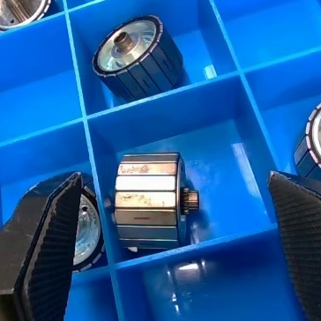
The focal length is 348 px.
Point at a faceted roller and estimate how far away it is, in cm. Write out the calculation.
Position in the image: (148, 198)
Edges: (115, 201), (198, 201)
Apparent size = 198 - 115 = 83 px
True size ≈ 2.8 cm
Depth = focal length · true size / apparent size = 348 · 2.8 / 83 = 11.7 cm
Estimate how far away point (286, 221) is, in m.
0.092
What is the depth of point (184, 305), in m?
0.125
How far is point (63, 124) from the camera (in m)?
0.123
